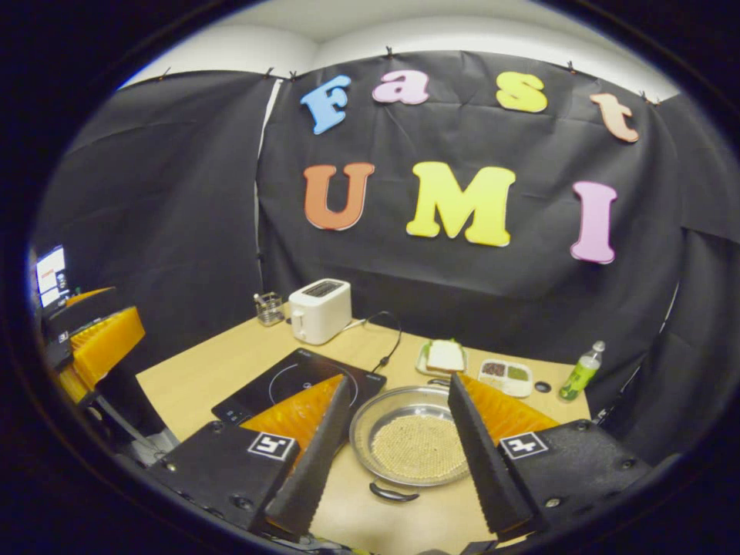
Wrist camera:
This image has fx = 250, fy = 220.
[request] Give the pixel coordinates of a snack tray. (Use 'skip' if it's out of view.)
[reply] 506,375
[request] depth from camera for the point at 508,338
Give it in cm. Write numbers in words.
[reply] eighty centimetres
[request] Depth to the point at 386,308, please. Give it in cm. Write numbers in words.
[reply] ninety-nine centimetres
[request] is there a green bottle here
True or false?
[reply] true
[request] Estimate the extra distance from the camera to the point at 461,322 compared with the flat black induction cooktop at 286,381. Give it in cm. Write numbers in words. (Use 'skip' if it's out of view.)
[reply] thirty-seven centimetres
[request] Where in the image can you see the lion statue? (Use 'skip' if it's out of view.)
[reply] skip
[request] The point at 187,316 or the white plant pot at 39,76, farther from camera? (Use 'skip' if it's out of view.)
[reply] skip
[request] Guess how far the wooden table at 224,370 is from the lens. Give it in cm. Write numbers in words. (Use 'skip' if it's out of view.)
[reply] fifty-five centimetres
